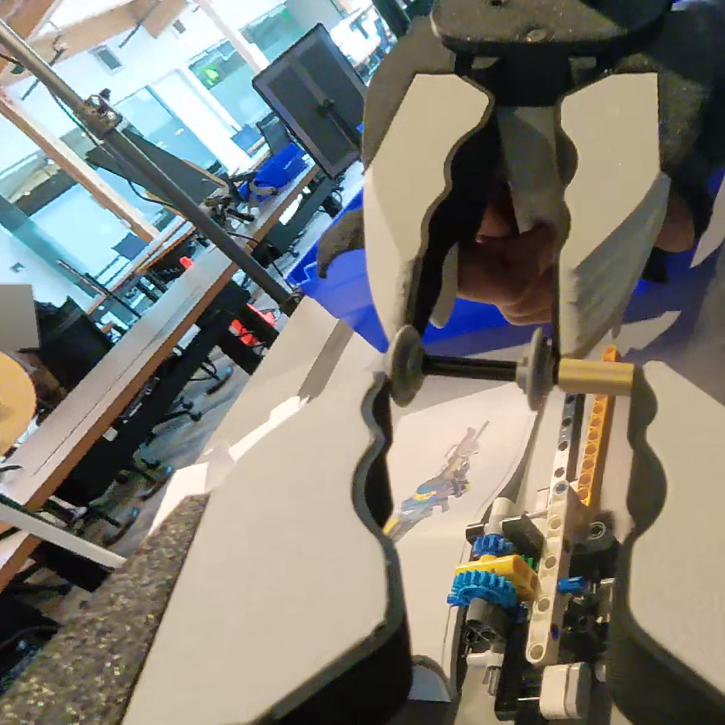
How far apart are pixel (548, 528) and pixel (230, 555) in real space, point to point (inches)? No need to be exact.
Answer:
6 inches
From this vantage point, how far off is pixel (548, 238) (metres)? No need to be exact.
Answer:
0.22 metres
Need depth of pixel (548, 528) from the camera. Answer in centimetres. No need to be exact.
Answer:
21 centimetres
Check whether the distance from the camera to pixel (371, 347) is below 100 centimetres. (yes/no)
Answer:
Yes
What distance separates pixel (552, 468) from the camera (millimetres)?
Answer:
295 millimetres
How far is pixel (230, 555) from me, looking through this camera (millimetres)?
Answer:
85 millimetres
